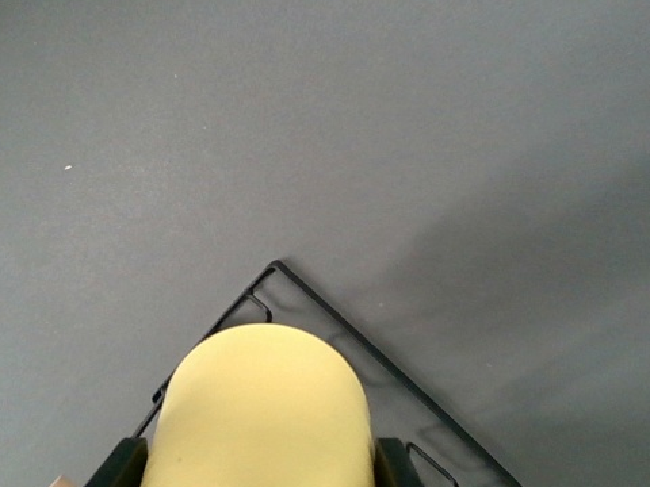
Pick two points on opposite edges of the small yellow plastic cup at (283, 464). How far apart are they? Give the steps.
True span ≈ 5.8 cm
Opposite edges: (146, 464), (373, 464)
Span in the image = 373 − 146 = 227 px
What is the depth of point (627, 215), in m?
0.29
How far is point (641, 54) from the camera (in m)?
0.26
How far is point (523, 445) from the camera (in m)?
0.33
